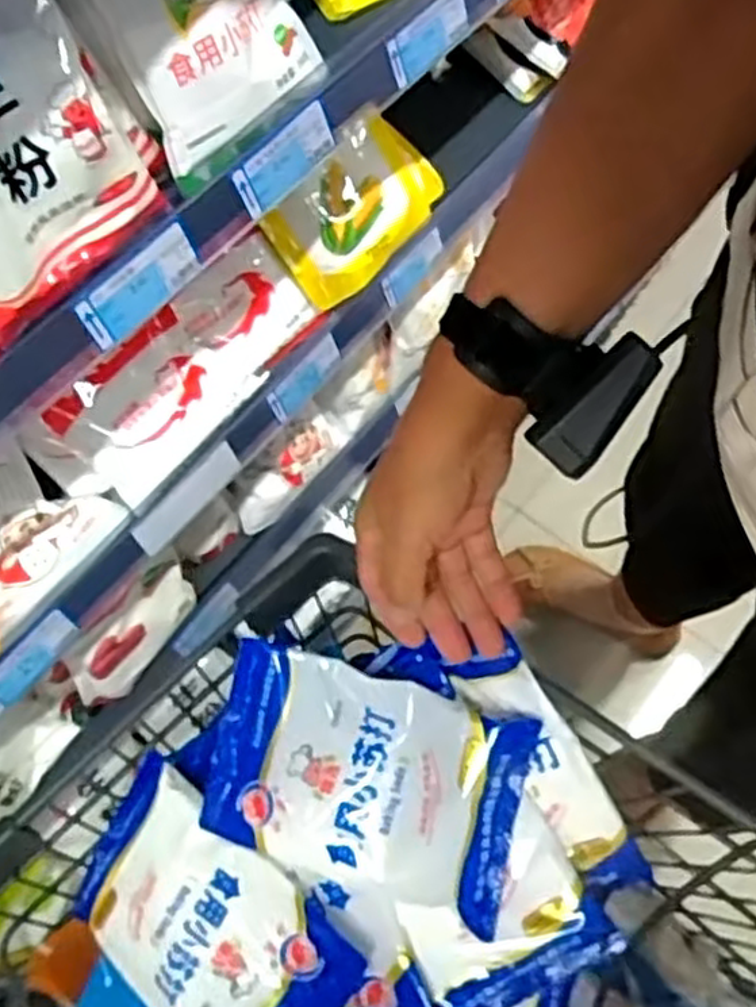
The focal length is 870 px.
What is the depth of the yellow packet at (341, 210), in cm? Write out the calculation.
Endpoints: (411, 144), (290, 276)
Real size ≈ 15.4 cm
Size in pixels = √((411 - 290)² + (276 - 144)²) = 179 px
Distance = focal length × real size / size in pixels = 870 × 15.4 / 179 = 74.8 cm
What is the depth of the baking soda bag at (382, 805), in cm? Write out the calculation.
Endpoints: (205, 735), (514, 833)
Real size ≈ 19.7 cm
Size in pixels = √((514 - 205)² + (833 - 735)²) = 324 px
Distance = focal length × real size / size in pixels = 870 × 19.7 / 324 = 52.9 cm
